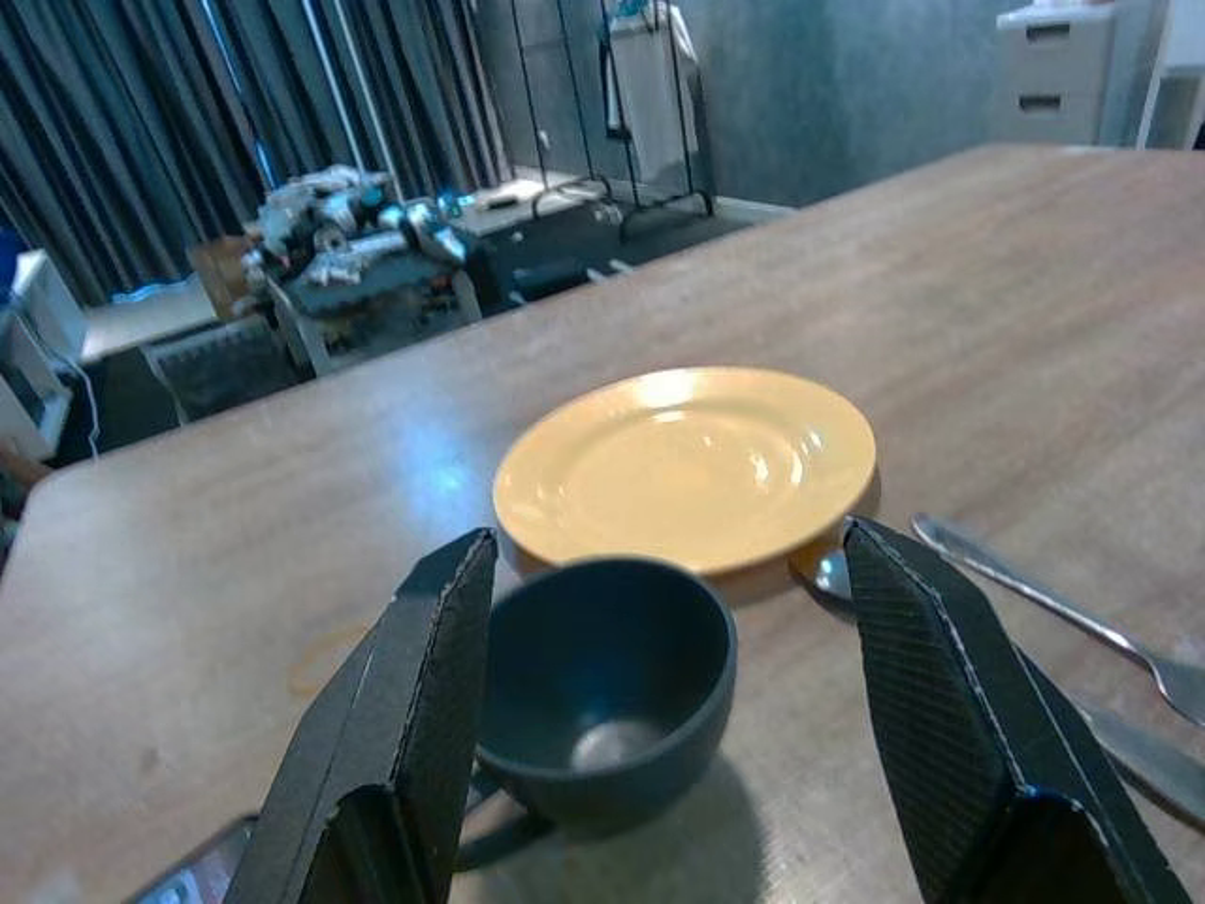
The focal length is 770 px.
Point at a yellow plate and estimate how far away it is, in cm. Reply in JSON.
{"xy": [708, 469], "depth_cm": 41.0}
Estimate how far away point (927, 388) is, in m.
0.45
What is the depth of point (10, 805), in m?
0.30
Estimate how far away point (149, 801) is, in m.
0.29
